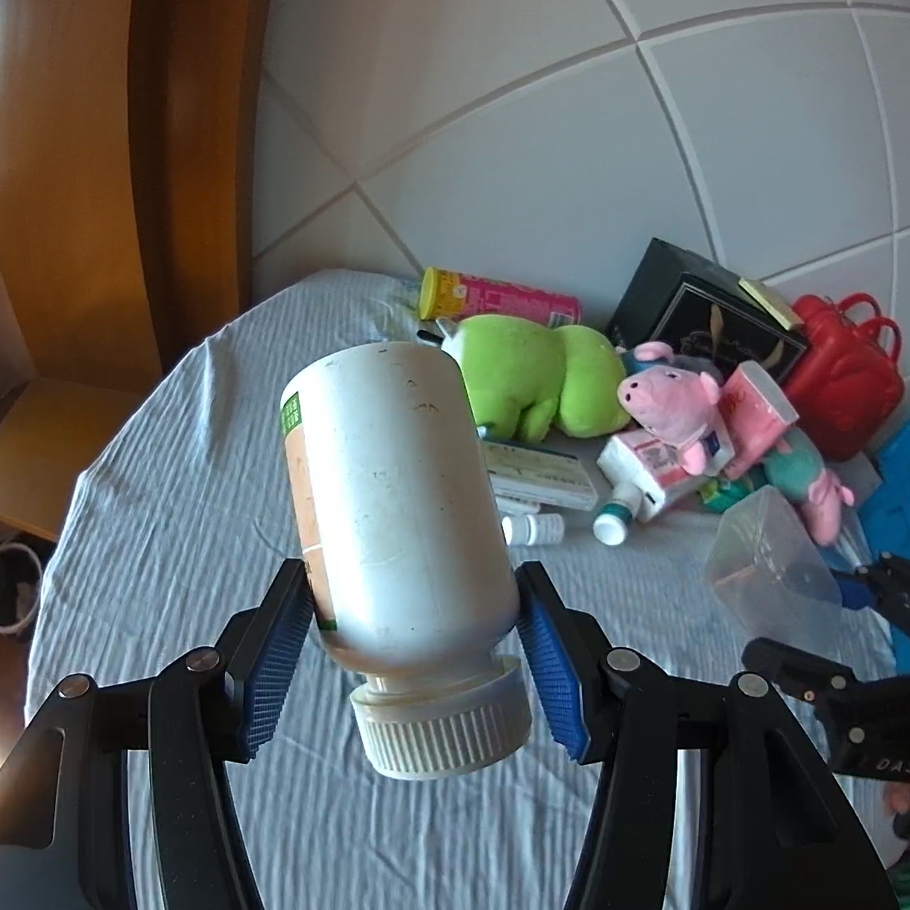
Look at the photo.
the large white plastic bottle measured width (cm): 4.5
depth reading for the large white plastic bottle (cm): 9.5
